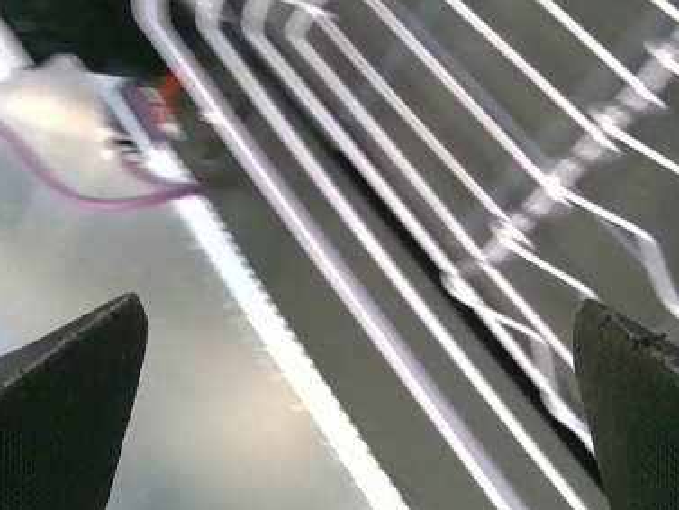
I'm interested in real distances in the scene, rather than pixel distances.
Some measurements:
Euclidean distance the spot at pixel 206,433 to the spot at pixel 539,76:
34.9 centimeters.
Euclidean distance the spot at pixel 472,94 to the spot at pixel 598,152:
7.7 centimeters.
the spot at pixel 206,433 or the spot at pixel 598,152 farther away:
The spot at pixel 206,433.
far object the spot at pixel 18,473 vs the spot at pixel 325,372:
The spot at pixel 325,372.
